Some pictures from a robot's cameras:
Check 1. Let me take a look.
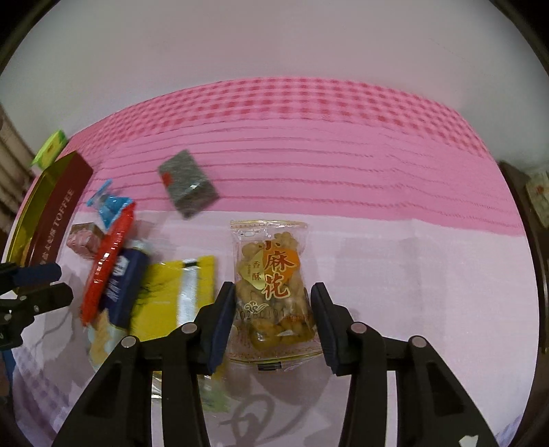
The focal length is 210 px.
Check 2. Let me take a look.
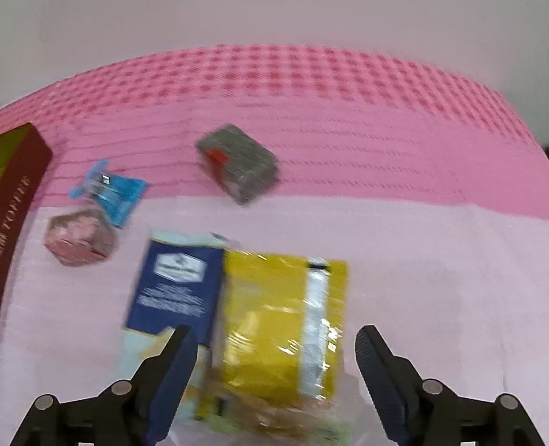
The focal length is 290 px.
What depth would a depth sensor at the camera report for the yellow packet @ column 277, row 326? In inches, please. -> 5.7 inches.
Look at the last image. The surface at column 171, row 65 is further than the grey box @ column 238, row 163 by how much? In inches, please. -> 5.6 inches.
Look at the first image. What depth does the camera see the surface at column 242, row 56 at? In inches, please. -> 10.5 inches.
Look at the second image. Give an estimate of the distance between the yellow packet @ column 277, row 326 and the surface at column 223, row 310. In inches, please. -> 1.3 inches.
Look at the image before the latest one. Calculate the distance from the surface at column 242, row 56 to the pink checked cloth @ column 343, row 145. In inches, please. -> 10.1 inches.
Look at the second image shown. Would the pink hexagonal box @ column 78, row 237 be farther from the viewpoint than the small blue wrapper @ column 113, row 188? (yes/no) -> No.
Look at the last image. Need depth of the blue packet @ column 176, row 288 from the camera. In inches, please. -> 6.1 inches.
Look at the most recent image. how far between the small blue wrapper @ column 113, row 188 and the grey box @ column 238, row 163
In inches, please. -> 3.8 inches.
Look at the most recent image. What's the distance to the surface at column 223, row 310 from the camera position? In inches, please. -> 6.0 inches.
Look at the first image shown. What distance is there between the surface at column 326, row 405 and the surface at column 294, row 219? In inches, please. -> 5.4 inches.
